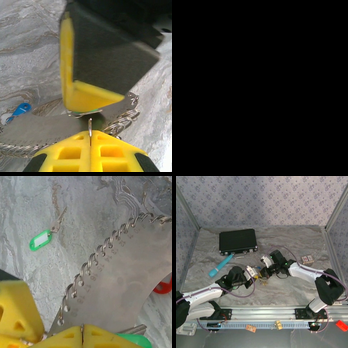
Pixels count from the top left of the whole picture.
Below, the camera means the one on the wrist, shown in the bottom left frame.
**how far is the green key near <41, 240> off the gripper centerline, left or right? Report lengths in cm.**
Around 6.2 cm left.

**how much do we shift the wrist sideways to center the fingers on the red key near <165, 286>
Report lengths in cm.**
Maybe 7.7 cm right.

